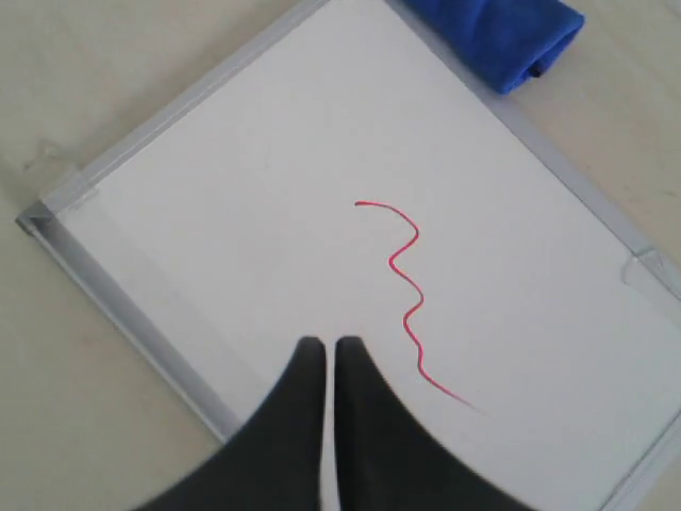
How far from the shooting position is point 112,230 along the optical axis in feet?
1.132

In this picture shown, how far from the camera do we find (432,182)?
1.230ft

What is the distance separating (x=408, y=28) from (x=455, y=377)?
0.255m

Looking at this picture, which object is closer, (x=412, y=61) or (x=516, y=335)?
(x=516, y=335)

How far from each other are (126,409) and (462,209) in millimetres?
256

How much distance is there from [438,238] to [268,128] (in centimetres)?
14.3

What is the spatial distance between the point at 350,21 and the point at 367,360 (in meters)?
0.342

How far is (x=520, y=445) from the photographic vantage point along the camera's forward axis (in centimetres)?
34.3

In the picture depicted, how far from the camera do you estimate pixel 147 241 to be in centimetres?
34.6

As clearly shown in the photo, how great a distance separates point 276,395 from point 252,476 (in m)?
0.024

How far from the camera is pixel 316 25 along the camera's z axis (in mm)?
389

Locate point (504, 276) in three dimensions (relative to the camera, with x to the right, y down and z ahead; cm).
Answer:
(11.5, 3.0, 36.5)

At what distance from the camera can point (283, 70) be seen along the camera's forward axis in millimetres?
380

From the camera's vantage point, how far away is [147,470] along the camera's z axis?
0.318 meters

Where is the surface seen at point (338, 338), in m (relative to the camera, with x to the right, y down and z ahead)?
(0.000, 0.069, 0.346)

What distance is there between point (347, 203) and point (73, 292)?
186mm

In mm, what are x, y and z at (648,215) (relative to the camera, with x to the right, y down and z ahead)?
(224, -13, 384)

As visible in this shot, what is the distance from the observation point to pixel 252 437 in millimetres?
76

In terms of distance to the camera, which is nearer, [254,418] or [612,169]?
[254,418]

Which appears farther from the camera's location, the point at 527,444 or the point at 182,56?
the point at 182,56

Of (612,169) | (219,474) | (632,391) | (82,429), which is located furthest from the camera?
(612,169)

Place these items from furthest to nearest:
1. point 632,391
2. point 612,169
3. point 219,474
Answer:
point 612,169
point 632,391
point 219,474

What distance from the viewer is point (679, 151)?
39.7 centimetres
